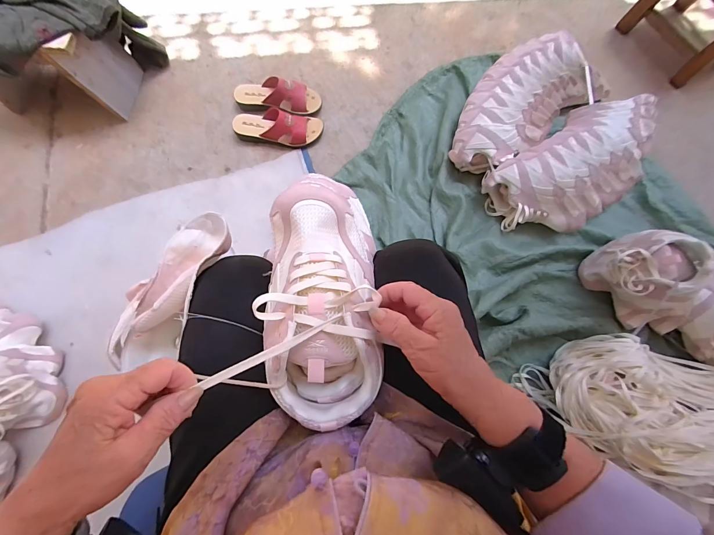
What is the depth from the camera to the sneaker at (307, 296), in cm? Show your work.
Edge pixels: (308, 174), (326, 431)
Actual size parallel to the image plane ~ 27.4 cm
Size in pixels = sqrt((326 - 308)**2 + (431 - 174)**2) = 258 px
Focal length ~ 330 px
Distance from the camera = focal length * actual size / size in pixels = 330 * 27.4 / 258 = 35.0 cm
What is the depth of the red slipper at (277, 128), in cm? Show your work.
Edge pixels: (233, 117), (321, 134)
Actual size parallel to the image plane ~ 23.2 cm
Size in pixels = sqrt((321 - 233)**2 + (134 - 117)**2) = 90 px
Distance from the camera = focal length * actual size / size in pixels = 330 * 23.2 / 90 = 85.1 cm
